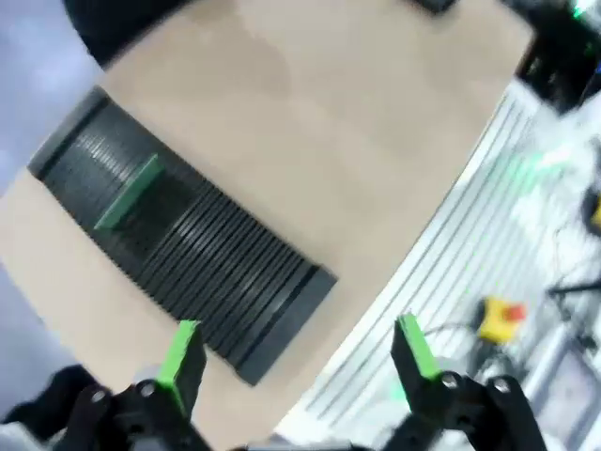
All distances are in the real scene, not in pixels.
Question: Work out how far the spot at pixel (156, 231) is from the spot at pixel (548, 380).
Answer: The spot at pixel (156, 231) and the spot at pixel (548, 380) are 81.2 centimetres apart.

Question: How do the spot at pixel (101, 393) and the spot at pixel (548, 380) compare, which is closer to the camera?
Answer: Comparing how far the spot at pixel (101, 393) and the spot at pixel (548, 380) are from the camera, the nearer is the spot at pixel (101, 393).

Question: Tell me the distance from the viewpoint to the spot at pixel (156, 231).
Answer: The distance from the camera to the spot at pixel (156, 231) comes out to 43.8 centimetres.

